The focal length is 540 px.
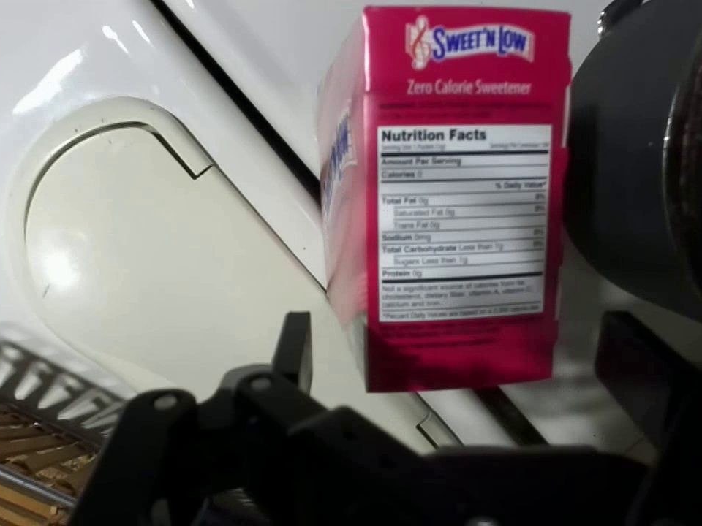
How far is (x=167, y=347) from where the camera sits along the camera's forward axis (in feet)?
1.03

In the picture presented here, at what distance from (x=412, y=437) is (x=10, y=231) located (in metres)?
0.26

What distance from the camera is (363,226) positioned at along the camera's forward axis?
0.569 ft

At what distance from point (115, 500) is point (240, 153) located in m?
0.24

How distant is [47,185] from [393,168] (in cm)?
21.4

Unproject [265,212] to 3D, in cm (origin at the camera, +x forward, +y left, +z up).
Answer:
(31.0, 5.0, 2.9)

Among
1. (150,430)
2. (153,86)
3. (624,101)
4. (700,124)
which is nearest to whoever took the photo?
(150,430)

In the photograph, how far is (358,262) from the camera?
184 mm

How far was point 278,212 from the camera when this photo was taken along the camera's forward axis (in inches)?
12.24

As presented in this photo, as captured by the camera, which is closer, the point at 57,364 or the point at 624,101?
the point at 624,101

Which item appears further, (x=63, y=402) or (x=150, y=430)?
(x=63, y=402)

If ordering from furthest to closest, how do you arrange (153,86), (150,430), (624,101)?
(153,86) → (624,101) → (150,430)

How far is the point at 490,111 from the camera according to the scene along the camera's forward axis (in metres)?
0.17

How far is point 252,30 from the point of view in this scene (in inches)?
11.75

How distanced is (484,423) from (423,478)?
285 millimetres

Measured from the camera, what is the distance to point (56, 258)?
29.7 centimetres

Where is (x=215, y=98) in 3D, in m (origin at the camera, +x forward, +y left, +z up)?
(0.300, 0.075, 0.092)

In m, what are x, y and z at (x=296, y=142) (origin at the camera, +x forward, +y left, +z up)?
(0.310, 0.031, 0.069)

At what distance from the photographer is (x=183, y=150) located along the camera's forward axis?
293mm

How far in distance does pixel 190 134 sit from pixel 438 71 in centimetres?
18.3

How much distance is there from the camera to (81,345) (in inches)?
12.20

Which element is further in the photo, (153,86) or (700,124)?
(153,86)

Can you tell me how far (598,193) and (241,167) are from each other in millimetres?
187
